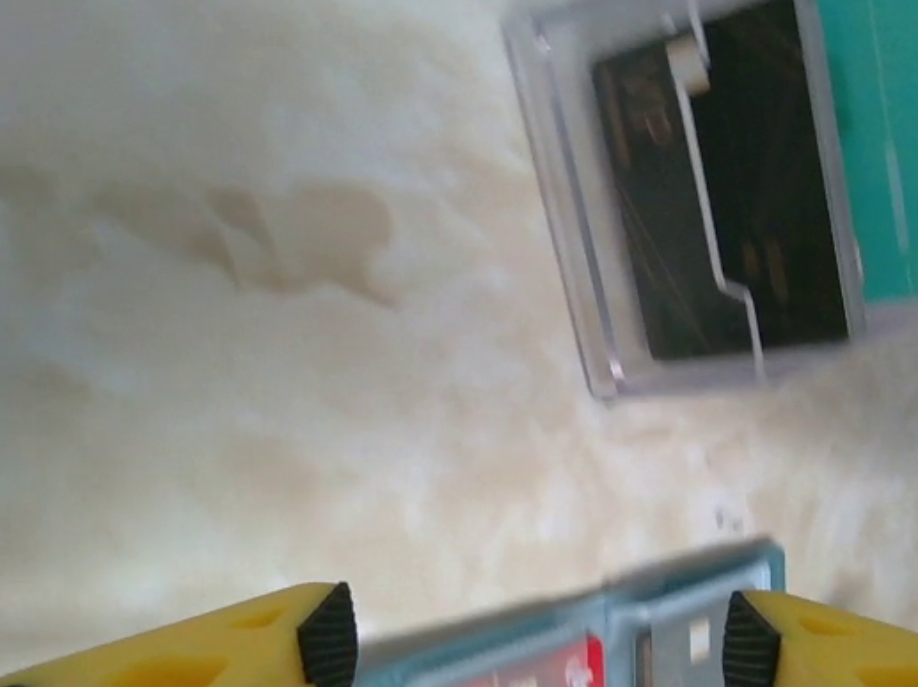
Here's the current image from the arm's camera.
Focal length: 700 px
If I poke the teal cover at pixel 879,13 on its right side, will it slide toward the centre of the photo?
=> Yes
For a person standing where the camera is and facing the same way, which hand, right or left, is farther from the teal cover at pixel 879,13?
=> Left
